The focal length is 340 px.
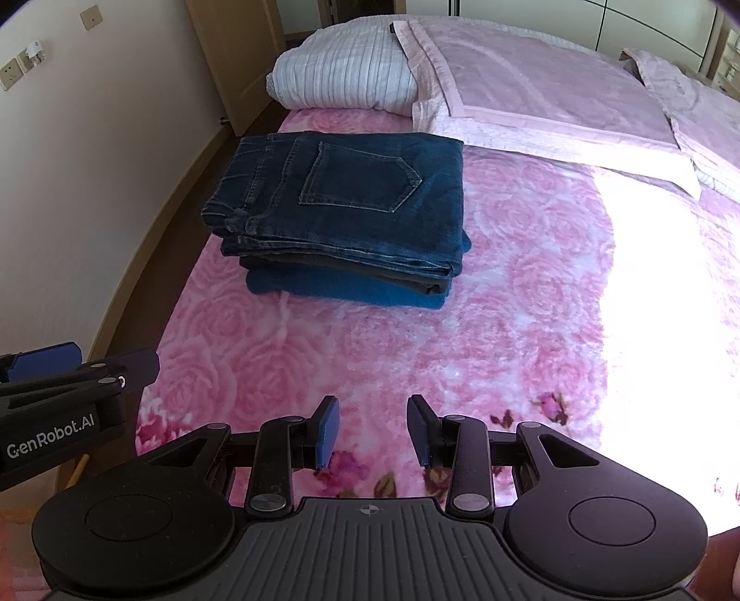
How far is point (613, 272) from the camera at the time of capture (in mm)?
480

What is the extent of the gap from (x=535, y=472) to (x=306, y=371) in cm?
37.6

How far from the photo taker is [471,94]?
53.0 centimetres

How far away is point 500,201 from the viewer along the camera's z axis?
561 mm

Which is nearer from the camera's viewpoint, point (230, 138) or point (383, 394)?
point (383, 394)

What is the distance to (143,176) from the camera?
3.768ft

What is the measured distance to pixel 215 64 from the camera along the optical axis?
1218mm

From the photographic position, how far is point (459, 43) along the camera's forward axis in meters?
0.55

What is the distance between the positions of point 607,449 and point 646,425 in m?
0.09

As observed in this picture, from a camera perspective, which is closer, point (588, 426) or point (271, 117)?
point (588, 426)

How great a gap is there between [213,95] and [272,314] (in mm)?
1672

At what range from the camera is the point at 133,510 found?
4.6 cm

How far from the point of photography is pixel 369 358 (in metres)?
0.43

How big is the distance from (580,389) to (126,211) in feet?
5.12

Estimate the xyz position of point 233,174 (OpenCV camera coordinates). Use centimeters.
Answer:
(-17.8, -19.0, 39.8)

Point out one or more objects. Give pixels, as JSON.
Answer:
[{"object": "bedspread", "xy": [671, 301]}]

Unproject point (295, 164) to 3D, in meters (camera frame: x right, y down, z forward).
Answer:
(-0.094, -0.198, 0.400)

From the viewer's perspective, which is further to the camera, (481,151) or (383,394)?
(481,151)
